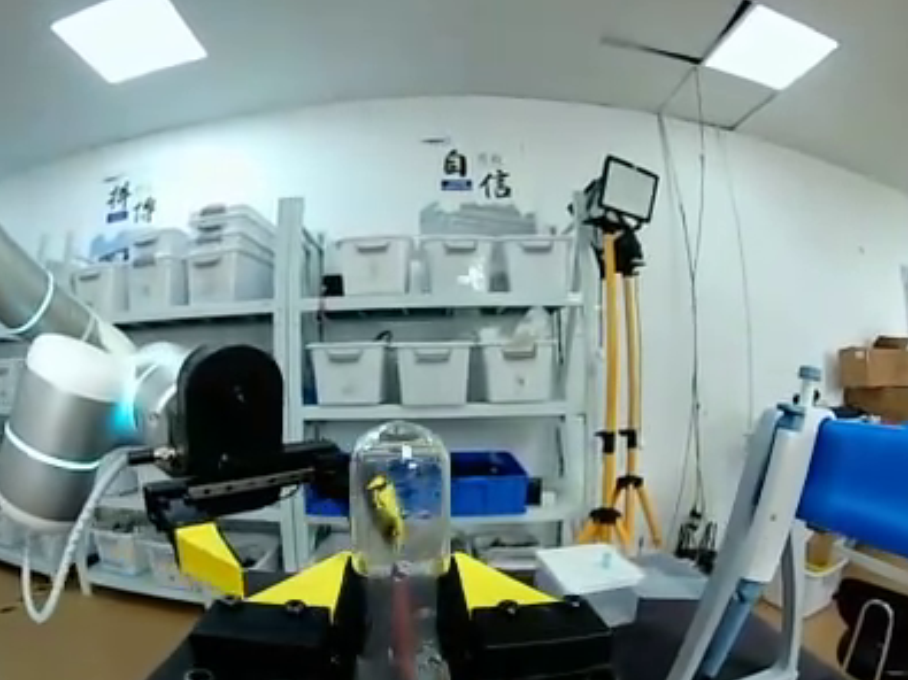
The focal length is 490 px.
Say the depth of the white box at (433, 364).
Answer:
Close to 174.5 centimetres.
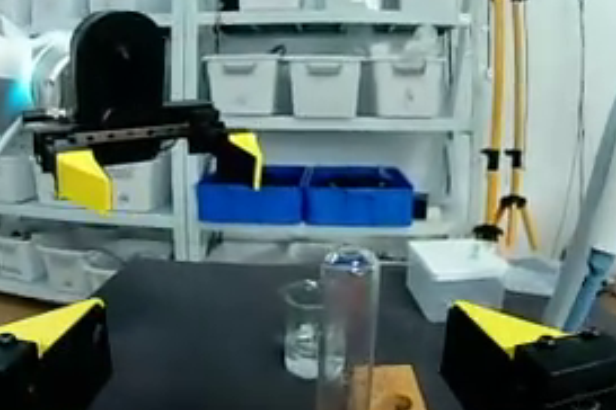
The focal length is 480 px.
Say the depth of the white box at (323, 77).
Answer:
Close to 175.4 centimetres.
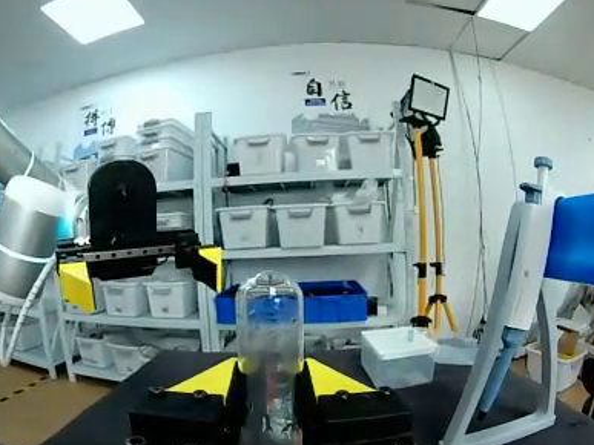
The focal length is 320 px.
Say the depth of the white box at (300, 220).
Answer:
Close to 171.5 centimetres.
